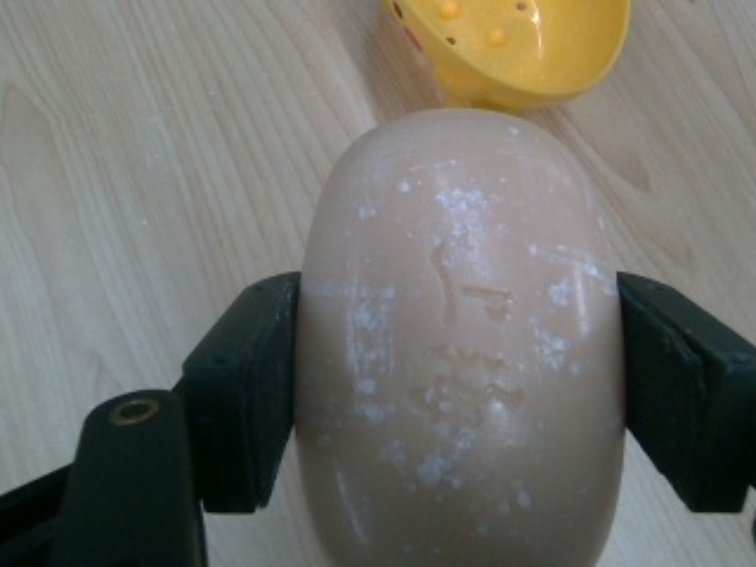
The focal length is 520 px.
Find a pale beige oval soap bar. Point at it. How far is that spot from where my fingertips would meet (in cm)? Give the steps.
Where the fingertips would meet: pixel (453, 313), depth ≈ 11.2 cm
Pale beige oval soap bar: pixel (459, 421), depth ≈ 6.7 cm
Forward = object depth - fingertip depth = 6.7 - 11.2 = -4.5 cm
Right of the fingertips ≈ -0.3 cm
Down from the fingertips ≈ 1.2 cm
Distance = √(forward² + right² + down²) = √((-4.5)² + (-0.3)² + 1.2²) = 4.7 cm
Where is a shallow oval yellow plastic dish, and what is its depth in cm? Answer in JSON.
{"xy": [518, 53], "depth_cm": 19.0}
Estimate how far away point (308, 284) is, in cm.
7.8
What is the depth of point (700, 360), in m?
0.066
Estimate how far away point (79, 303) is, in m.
0.196
